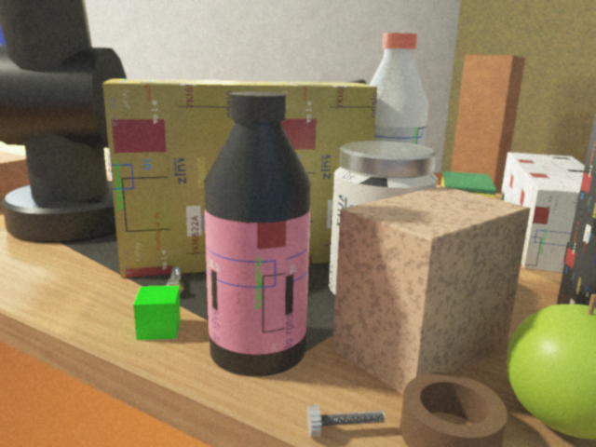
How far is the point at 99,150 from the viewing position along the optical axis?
0.51 metres

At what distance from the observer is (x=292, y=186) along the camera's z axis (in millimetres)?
263

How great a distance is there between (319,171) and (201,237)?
113mm

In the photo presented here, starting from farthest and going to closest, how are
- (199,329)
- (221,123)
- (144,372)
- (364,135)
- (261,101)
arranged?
(364,135)
(221,123)
(199,329)
(144,372)
(261,101)

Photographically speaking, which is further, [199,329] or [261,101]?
[199,329]

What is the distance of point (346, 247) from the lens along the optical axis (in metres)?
0.29

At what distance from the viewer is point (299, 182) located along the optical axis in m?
0.27

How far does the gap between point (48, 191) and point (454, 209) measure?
39.1 centimetres

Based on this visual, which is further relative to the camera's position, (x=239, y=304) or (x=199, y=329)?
(x=199, y=329)

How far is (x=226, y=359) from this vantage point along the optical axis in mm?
290

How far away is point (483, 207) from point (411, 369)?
10.5 centimetres

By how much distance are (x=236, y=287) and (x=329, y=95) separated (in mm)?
201

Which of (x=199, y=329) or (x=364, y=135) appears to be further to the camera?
(x=364, y=135)

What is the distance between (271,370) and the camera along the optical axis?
0.29 metres

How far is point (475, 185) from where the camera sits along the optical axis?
62.1 cm

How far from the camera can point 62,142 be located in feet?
1.57

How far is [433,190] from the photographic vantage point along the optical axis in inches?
13.14

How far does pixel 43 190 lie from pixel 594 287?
48.1 cm

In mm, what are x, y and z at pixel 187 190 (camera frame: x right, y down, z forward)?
(-88, -26, 401)

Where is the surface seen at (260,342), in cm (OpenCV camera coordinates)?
(-2.1, 6.7, 28.1)

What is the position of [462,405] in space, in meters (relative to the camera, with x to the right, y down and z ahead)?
(0.085, 0.094, 0.258)

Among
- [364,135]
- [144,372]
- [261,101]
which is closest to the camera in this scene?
[261,101]

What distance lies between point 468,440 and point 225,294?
140 mm
